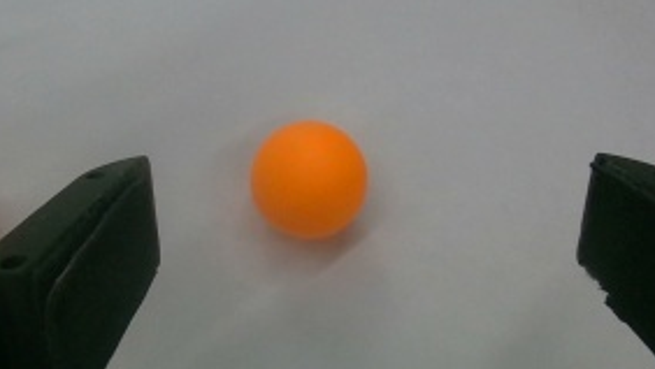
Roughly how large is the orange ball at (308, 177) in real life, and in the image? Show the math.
Actual size ≈ 3.8 cm
Edges: (308, 121), (308, 237)
Size in pixels = 237 - 121 = 116 px
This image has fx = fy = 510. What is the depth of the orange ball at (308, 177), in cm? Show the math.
Distance = focal length · actual size / size in pixels = 510 · 3.8 / 116 = 16.7 cm
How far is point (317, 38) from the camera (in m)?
0.237
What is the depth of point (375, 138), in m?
0.213
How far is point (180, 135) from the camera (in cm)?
20.0
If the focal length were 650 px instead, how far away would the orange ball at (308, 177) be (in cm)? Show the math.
Distance = focal length · actual size / size in pixels = 650 · 3.8 / 116 = 21.3 cm
